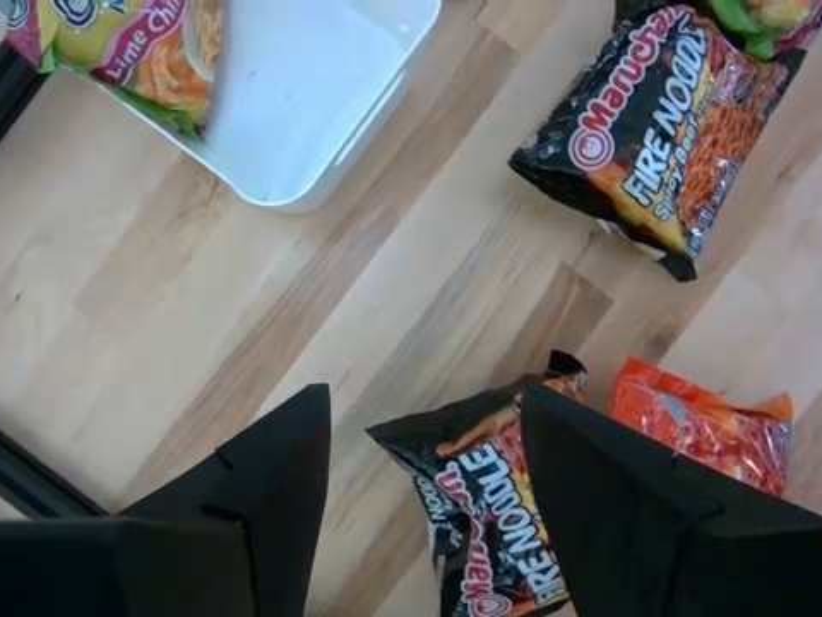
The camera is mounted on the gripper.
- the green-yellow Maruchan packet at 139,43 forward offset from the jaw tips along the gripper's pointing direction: 199 mm
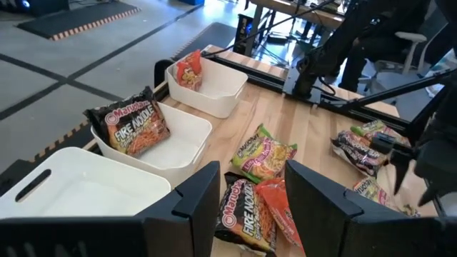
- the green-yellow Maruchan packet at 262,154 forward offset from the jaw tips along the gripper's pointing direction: 370 mm
